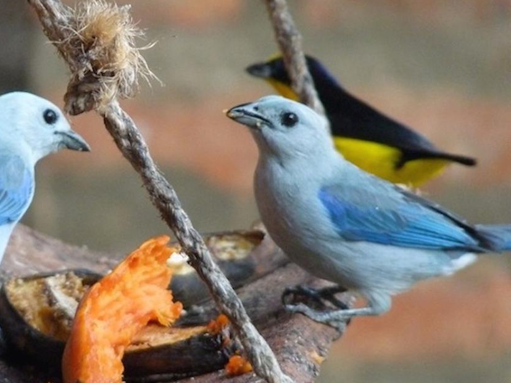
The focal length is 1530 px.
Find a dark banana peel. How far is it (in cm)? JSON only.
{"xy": [151, 348], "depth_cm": 74.0}
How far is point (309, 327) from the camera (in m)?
0.765
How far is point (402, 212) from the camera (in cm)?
89.7
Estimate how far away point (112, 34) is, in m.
0.658
